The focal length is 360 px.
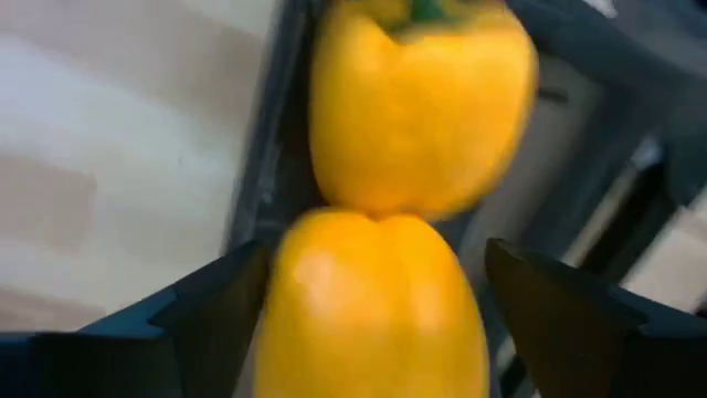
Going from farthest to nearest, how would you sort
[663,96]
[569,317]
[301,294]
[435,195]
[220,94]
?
[663,96] → [220,94] → [435,195] → [301,294] → [569,317]

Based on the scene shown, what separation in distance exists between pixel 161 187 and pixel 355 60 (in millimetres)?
125

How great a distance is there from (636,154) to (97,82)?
269 mm

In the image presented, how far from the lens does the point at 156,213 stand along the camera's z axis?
0.180 m

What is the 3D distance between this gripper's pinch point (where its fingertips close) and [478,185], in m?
0.040

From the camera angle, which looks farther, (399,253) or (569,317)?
(399,253)

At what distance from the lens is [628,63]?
176mm

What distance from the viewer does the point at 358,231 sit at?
105 millimetres

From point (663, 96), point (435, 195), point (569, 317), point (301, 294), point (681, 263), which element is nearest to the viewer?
point (569, 317)

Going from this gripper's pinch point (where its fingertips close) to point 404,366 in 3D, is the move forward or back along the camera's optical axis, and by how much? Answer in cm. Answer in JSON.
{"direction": "back", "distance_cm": 1.8}

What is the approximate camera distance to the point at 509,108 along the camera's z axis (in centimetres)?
10.9

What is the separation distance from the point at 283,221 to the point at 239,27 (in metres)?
0.094

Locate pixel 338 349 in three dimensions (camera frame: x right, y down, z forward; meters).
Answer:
(-0.003, 0.037, 0.089)

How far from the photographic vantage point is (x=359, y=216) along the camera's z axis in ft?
0.369

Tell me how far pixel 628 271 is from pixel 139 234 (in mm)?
290

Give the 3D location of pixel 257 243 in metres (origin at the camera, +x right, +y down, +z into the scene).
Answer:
(-0.026, 0.012, 0.101)

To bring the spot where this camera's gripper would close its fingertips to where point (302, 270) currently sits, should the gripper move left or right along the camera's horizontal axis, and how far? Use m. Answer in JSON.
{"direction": "left", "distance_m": 0.024}

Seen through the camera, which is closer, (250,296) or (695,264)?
(250,296)

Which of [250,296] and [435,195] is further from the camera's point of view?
[435,195]

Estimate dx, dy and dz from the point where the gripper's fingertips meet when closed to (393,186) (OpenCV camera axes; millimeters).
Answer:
(3, -23, 3)

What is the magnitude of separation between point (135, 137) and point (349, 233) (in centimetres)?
12.3

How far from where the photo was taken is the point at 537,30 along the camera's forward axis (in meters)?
0.163

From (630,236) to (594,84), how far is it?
0.099 meters

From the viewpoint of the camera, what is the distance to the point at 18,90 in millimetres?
150

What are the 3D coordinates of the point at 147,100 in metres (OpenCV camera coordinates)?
(-0.091, -0.045, 0.160)

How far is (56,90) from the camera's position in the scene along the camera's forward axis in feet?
0.501

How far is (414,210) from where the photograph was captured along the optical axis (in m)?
0.118
